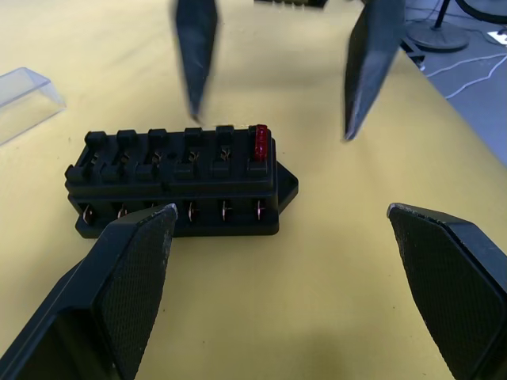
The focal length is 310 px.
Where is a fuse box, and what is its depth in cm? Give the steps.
Location: (178, 181)
Edge pixels: (65, 184), (297, 179)
Apparent span = √((297 - 65)² + (184 - 179)²) = 232 px
Physical span ≈ 10.4 cm
Distance = focal length · physical span / apparent span = 310 · 10.4 / 232 = 13.9 cm
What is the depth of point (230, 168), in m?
0.130
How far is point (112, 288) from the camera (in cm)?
6.0
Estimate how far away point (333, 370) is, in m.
0.097
